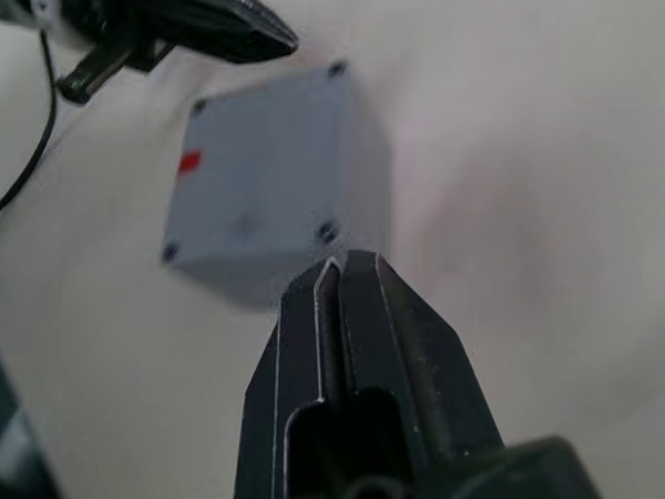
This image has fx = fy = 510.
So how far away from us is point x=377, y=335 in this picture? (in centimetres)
6.9 cm.
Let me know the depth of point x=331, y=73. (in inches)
7.1 in.
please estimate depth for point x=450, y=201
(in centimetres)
20.9 cm.
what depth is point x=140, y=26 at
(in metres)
0.221 m.
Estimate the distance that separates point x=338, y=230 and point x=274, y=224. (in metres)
0.022 m.
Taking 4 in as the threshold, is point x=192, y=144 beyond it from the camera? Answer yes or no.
Yes.
